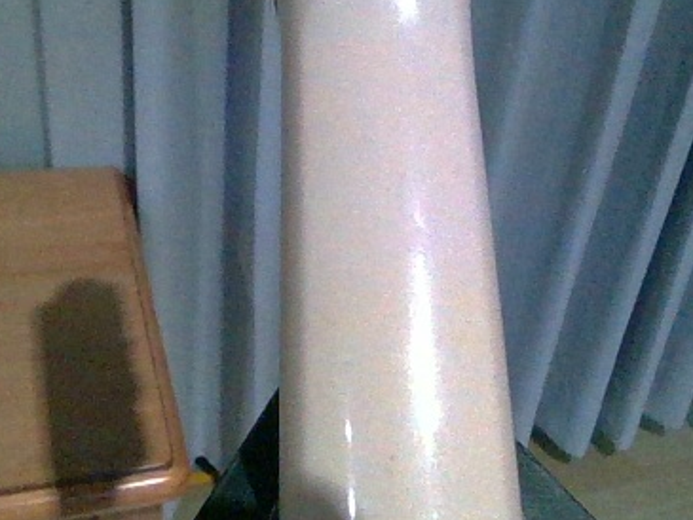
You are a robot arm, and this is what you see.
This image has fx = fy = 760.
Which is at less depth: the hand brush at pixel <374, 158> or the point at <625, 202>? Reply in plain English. Between the point at <625, 202> and the hand brush at pixel <374, 158>, the nearer to the camera turns out to be the hand brush at pixel <374, 158>.
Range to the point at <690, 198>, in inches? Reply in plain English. The point at <690, 198> lies at roughly 39.0 inches from the camera.
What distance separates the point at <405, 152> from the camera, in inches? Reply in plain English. The point at <405, 152> is at a depth of 3.1 inches.
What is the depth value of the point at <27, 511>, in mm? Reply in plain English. The point at <27, 511> lies at roughly 408 millimetres from the camera.
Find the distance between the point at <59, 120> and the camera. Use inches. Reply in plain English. The point at <59, 120> appears at a camera distance of 27.9 inches.
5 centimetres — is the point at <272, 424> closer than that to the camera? Nope
